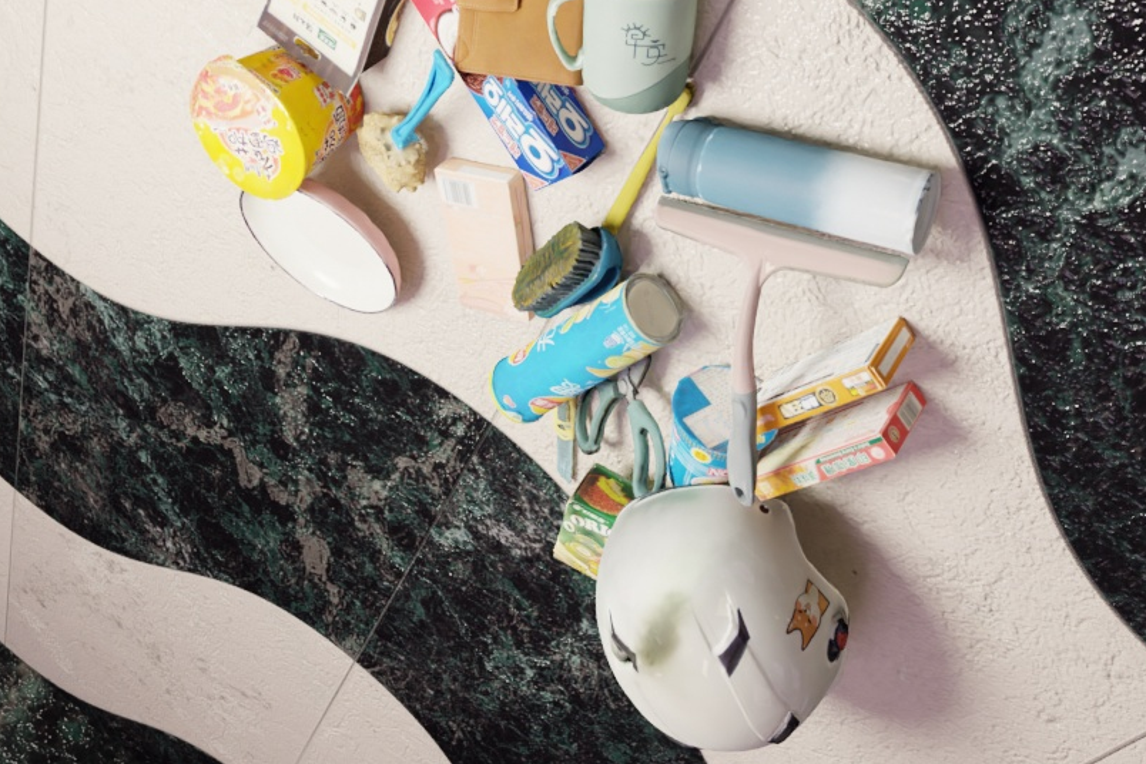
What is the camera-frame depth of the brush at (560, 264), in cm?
119.1
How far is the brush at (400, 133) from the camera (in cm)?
115.5
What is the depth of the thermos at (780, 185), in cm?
100.7
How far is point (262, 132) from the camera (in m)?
1.187
